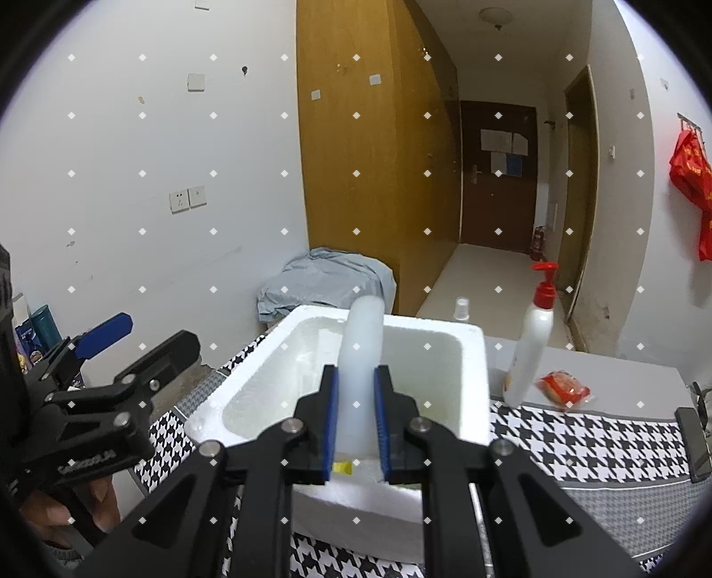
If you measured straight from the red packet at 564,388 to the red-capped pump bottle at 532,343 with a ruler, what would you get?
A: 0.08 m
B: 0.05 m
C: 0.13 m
C
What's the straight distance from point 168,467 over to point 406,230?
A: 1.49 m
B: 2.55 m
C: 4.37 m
A
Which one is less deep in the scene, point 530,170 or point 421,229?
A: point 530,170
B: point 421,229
B
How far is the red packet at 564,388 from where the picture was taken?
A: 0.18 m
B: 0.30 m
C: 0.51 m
B
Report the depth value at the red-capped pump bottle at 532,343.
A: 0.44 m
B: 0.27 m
B
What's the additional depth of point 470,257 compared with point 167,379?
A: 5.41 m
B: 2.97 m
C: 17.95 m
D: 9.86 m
B
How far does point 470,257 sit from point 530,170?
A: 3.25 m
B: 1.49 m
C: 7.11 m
B
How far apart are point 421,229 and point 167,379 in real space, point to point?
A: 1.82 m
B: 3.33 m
A
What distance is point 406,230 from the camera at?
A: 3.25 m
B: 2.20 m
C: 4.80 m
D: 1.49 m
D
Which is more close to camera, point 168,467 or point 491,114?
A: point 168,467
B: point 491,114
A
